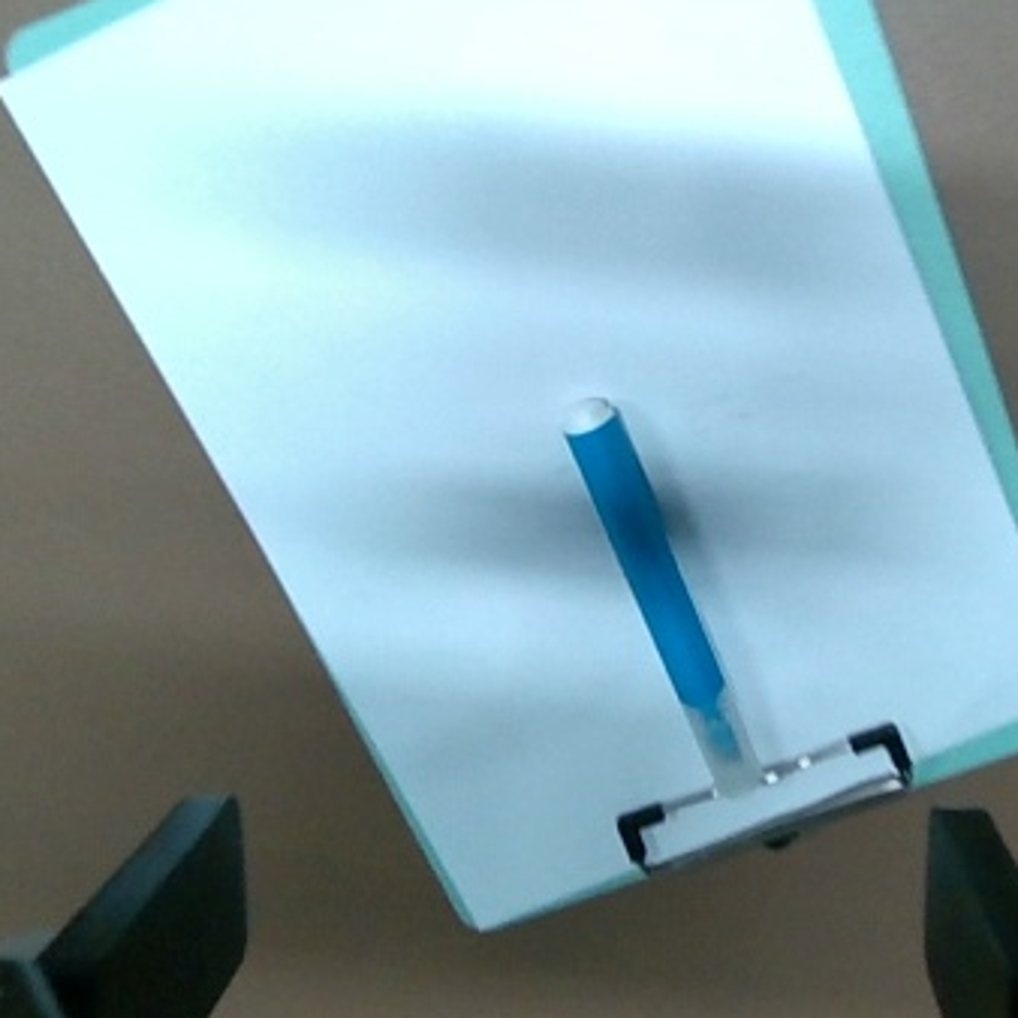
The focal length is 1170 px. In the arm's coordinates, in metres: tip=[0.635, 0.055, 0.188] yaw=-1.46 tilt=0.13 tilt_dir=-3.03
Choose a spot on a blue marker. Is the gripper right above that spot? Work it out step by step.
Blue marker: at (594, 435)
Where the gripper would land: (628, 467)
Gap right in the picture ≈ -0.009 m
Gap up in the picture ≈ 0.010 m
Picture right, in the arm's axes = (cos(yaw), sin(yaw)) = (cos(-1.46), sin(-1.46)) = (0.111, -0.994)
Picture up, in the arm's axes = (-sin(yaw), cos(yaw)) = (0.994, 0.111)
Move = gap right * picture right + gap up * picture up = -0.009 * (0.111, -0.994) + 0.010 * (0.994, 0.111) = (0.009, 0.010) m
Target = tip + move = (0.635, 0.055) + (0.009, 0.010) = (0.644, 0.065) m
Length of the move = sqrt(0.009^2 + 0.010^2) = 0.013 m
Lined up (within 0.02 m)? 0.013 < 0.02, so yes
